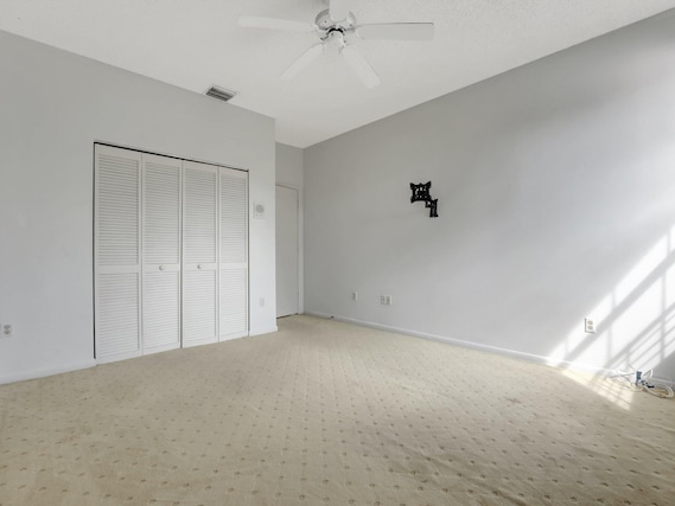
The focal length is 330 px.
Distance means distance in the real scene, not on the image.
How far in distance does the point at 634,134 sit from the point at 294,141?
157 inches

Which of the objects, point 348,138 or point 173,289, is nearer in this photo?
point 173,289

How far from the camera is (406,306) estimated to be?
13.4 feet

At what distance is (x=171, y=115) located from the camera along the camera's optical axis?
341 centimetres

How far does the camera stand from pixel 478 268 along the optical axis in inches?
135

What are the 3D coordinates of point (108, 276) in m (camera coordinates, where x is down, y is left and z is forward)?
(0.22, 2.09, 3.03)

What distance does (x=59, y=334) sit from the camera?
2.76m

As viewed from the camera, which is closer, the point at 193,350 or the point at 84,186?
the point at 84,186

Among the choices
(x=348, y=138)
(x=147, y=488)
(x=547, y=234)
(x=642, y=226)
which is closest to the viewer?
(x=147, y=488)

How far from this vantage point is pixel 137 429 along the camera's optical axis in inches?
75.0

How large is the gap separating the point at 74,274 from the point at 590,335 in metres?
4.38

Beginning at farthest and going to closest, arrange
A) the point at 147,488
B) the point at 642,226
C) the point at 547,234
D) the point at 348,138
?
1. the point at 348,138
2. the point at 547,234
3. the point at 642,226
4. the point at 147,488

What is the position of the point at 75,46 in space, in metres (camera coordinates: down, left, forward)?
(-1.72, 2.19, 2.77)

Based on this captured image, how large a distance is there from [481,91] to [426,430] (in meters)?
3.20

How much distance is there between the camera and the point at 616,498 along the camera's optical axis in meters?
1.40

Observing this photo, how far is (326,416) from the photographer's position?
2076 millimetres

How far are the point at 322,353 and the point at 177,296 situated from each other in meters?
1.63

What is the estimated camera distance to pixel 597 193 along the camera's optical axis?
107 inches

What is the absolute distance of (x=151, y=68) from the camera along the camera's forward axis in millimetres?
3107

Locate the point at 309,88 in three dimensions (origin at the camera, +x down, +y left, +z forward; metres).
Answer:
(-1.72, 0.30, 3.46)

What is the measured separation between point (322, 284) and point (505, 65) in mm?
3537

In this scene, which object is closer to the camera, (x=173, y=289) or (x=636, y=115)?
(x=636, y=115)

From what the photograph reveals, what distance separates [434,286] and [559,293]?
1.22 meters
